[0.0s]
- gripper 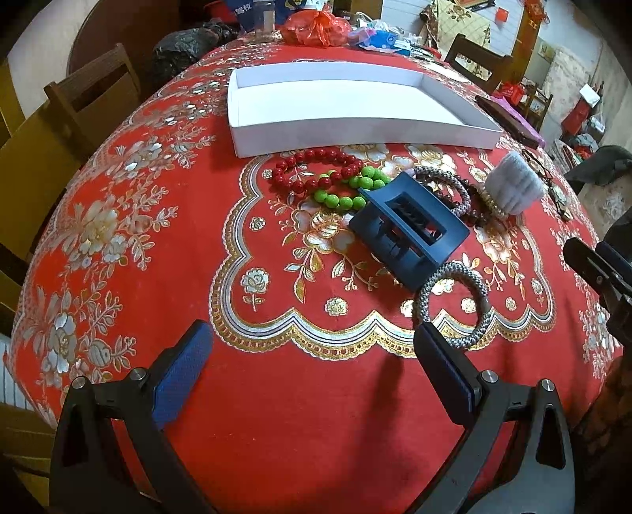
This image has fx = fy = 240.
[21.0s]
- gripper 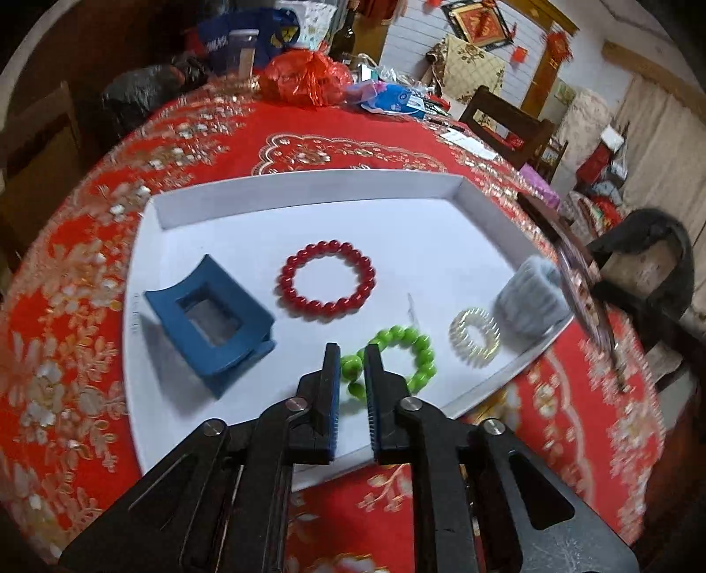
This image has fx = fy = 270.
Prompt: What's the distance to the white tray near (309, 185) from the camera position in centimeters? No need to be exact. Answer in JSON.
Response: {"answer_cm": 23}

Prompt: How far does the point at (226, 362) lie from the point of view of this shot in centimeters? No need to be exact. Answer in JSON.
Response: {"answer_cm": 11}

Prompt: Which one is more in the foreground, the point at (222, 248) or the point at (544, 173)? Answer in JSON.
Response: {"answer": "point at (222, 248)"}

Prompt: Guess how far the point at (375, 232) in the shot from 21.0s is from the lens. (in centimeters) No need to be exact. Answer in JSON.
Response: {"answer_cm": 23}

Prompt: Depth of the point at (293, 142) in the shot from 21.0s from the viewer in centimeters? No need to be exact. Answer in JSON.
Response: {"answer_cm": 34}

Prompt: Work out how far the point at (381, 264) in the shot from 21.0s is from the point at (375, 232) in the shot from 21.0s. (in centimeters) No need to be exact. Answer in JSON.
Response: {"answer_cm": 4}

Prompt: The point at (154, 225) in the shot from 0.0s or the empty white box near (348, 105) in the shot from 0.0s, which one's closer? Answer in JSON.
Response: {"answer": "point at (154, 225) in the shot from 0.0s"}

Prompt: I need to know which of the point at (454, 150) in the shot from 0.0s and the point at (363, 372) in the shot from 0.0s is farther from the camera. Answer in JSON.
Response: {"answer": "point at (454, 150) in the shot from 0.0s"}

